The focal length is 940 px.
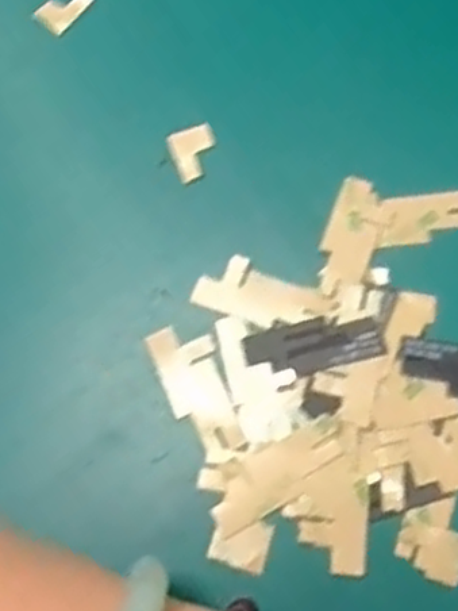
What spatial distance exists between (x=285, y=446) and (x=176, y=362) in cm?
4.0

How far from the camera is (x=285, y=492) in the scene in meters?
0.266

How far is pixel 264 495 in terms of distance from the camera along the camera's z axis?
267 mm

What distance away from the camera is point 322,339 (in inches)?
10.86

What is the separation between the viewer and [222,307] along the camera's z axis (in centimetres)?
28.3

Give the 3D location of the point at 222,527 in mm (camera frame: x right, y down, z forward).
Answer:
(-2, 60, 266)

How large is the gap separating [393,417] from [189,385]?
0.059 m

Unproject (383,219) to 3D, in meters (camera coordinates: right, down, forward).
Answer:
(0.047, -0.026, 0.286)

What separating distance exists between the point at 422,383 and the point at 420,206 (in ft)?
0.179

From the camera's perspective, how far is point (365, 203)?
0.288 m

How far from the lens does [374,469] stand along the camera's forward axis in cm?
26.5

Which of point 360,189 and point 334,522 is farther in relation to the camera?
point 360,189

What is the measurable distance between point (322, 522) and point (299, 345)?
4.9 cm

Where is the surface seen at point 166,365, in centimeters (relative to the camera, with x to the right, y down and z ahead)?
(-1.8, 1.7, 27.9)

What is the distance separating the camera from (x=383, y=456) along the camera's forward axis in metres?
0.265

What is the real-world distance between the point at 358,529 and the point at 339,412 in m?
0.031

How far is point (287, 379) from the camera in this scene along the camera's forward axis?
10.80 inches

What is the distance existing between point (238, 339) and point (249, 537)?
55 millimetres

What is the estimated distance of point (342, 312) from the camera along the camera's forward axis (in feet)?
0.910
